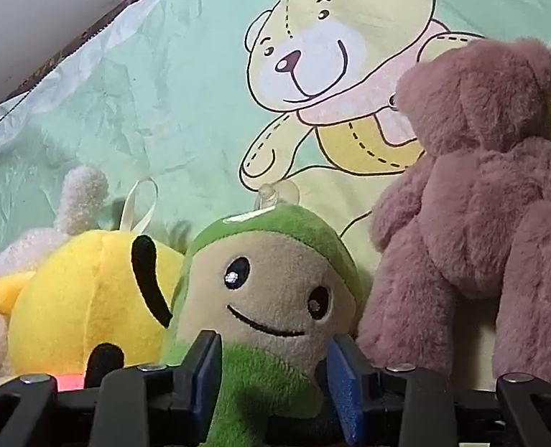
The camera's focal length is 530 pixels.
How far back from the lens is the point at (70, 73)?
527 mm

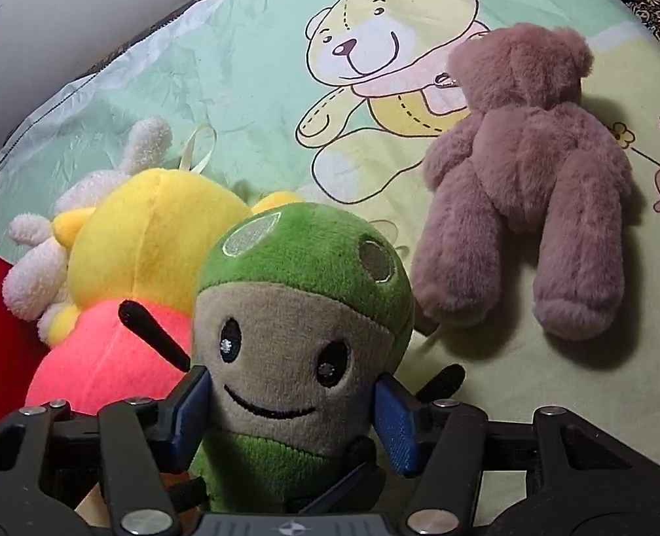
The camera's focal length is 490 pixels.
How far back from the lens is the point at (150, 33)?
551 mm

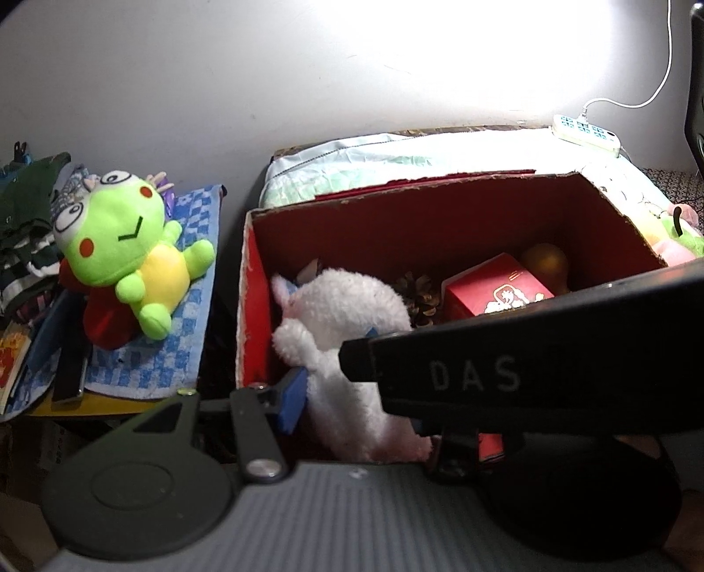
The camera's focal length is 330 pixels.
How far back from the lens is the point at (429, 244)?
270 mm

